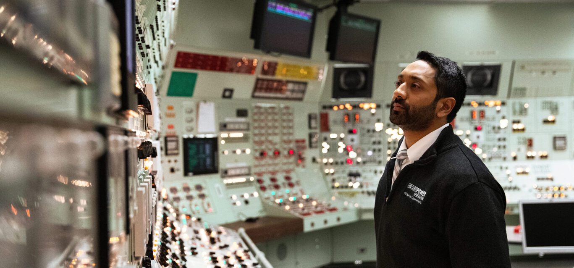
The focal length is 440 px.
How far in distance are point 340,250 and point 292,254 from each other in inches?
33.5

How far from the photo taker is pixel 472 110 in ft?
18.7

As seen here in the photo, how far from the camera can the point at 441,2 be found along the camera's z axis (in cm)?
558

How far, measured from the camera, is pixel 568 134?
5.78 m

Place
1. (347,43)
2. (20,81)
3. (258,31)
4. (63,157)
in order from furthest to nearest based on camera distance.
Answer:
(347,43) → (258,31) → (63,157) → (20,81)

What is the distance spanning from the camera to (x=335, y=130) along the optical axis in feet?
18.2

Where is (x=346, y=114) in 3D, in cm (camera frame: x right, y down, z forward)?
(75, -25, 555)

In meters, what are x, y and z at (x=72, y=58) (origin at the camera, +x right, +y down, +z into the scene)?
(-0.26, -0.09, 0.54)

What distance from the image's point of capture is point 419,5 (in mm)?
5547

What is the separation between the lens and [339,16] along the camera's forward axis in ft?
15.8

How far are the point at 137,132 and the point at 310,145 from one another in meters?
4.04

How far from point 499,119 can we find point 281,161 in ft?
9.73

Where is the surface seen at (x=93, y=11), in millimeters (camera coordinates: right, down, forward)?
(-264, -167, 599)

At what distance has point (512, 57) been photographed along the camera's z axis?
5.60 meters

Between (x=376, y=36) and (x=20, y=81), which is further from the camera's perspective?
(x=376, y=36)

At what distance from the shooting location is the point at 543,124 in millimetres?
5773

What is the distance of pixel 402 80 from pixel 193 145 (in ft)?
9.73

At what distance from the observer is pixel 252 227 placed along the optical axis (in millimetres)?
3840

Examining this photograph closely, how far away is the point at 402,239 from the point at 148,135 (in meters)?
1.25

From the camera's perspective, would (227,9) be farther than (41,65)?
Yes

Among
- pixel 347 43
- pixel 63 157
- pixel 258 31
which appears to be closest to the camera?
pixel 63 157

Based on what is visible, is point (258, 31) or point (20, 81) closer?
point (20, 81)

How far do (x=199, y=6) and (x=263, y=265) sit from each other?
92.8 inches
